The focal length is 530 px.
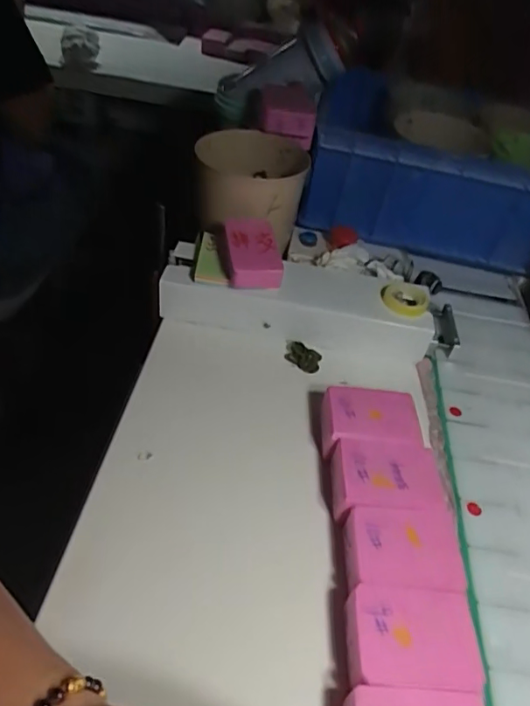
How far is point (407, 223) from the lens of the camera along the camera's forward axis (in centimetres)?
63.2

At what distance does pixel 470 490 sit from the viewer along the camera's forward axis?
403 mm

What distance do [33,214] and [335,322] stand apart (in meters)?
0.751

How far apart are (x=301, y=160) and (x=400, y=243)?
162mm

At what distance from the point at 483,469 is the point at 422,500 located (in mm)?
88

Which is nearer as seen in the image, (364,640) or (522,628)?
(364,640)

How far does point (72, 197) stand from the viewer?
106.9cm

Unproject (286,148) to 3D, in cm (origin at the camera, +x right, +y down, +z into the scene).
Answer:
(2.3, -22.4, 58.1)

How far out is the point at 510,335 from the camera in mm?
546

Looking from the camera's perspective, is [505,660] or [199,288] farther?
[199,288]

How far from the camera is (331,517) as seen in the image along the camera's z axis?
1.244 feet

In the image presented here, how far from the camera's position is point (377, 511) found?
13.84 inches

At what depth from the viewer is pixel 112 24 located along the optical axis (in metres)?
1.279

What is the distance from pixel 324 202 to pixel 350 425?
0.320 meters

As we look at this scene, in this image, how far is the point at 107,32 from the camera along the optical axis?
126.5cm

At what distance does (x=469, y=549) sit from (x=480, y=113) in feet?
1.833

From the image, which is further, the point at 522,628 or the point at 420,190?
the point at 420,190

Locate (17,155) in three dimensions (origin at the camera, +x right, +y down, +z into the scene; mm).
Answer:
(-425, -339, 911)

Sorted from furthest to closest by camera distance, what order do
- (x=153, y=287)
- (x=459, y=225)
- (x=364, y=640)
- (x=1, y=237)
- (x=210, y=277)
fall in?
(x=153, y=287)
(x=1, y=237)
(x=459, y=225)
(x=210, y=277)
(x=364, y=640)

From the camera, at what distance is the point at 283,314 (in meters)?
0.493

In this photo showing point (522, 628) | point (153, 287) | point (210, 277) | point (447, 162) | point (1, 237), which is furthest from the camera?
point (153, 287)

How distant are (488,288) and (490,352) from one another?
0.564ft

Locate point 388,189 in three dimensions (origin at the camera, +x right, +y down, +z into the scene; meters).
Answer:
(0.139, -0.185, 0.597)
